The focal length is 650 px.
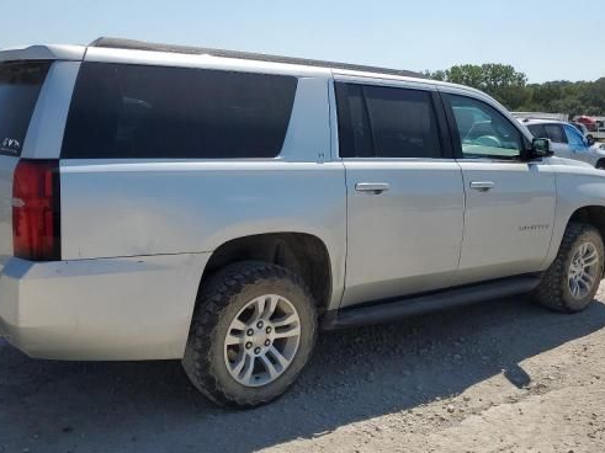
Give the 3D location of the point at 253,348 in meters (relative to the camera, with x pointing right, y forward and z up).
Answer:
(-0.28, 3.67, -0.69)

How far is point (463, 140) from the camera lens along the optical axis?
478 cm

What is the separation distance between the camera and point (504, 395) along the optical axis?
13.3 ft

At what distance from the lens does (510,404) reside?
13.0 ft

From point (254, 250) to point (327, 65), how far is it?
4.18 feet

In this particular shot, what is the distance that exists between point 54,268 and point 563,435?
2.79 m

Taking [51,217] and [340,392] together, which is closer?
[51,217]

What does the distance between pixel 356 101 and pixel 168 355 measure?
1939 millimetres

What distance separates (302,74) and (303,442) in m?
2.08

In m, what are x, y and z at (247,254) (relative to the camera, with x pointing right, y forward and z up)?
(-0.32, 3.82, -0.16)

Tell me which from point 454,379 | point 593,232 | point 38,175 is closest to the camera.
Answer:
point 38,175

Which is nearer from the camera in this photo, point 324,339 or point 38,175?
point 38,175

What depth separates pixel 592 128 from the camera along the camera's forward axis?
140ft

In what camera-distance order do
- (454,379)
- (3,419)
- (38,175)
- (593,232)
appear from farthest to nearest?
(593,232), (454,379), (3,419), (38,175)

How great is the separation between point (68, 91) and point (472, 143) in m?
2.97

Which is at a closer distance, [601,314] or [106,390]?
[106,390]

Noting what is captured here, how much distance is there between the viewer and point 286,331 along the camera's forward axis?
3782 mm

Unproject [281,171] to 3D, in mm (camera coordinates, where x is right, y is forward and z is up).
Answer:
(-116, 3601, 303)

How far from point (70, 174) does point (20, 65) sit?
0.84 m

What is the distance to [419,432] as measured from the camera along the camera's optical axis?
357 cm

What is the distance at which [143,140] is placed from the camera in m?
3.20

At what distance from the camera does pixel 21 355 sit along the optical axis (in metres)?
4.30

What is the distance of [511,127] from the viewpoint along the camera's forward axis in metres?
5.20
